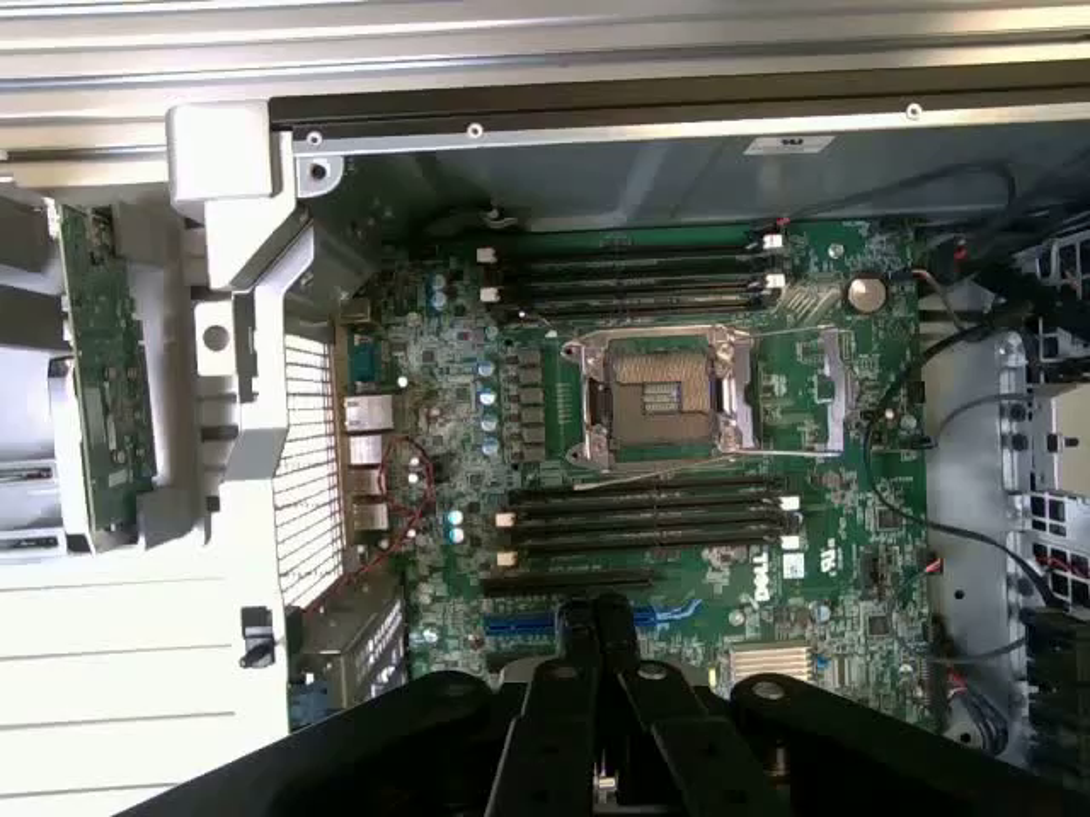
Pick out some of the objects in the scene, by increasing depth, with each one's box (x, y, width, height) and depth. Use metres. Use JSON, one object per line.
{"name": "green circuit board", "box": [58, 206, 99, 323], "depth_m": 0.318}
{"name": "black RAM slot", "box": [530, 296, 236, 24], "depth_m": 0.355}
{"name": "black RAM slot", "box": [504, 281, 259, 30], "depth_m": 0.355}
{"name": "black RAM slot", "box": [499, 243, 262, 23], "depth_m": 0.355}
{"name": "black RAM slot", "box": [509, 504, 274, 39], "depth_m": 0.356}
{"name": "black RAM slot", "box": [504, 264, 262, 25], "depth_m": 0.356}
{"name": "black RAM slot", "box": [514, 523, 269, 32], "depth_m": 0.356}
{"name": "black RAM slot", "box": [480, 568, 179, 29], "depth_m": 0.357}
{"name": "black RAM slot", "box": [511, 475, 274, 36], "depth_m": 0.358}
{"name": "green circuit board", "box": [349, 221, 583, 504], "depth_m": 0.358}

